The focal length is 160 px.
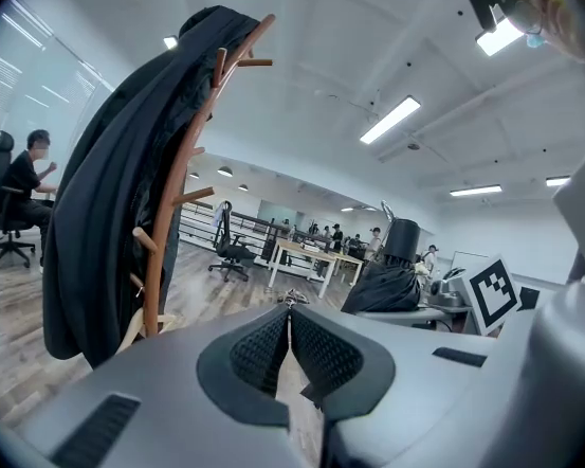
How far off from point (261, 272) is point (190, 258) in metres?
1.400

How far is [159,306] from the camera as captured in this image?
36.4cm

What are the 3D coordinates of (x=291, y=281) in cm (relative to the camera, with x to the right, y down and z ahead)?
(-2.1, 98.2, 324.9)

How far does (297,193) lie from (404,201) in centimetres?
309.7

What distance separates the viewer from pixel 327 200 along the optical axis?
4.457 m

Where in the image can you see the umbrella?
(389, 284)

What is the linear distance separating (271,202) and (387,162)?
340.7cm

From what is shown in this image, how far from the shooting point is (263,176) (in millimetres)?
4237

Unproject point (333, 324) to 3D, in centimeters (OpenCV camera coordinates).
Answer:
(2.2, 4.9, 7.9)

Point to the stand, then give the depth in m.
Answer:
(165, 209), 0.280 m

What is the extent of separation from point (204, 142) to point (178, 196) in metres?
4.277

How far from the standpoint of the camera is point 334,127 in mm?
3354

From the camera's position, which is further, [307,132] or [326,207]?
[326,207]

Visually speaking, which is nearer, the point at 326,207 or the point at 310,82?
the point at 310,82

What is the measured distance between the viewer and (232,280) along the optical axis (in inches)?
95.04

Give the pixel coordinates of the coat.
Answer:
(104,216)

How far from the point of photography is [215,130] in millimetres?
3339

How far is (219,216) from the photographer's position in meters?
2.264

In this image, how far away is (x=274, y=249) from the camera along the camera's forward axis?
3.631 m
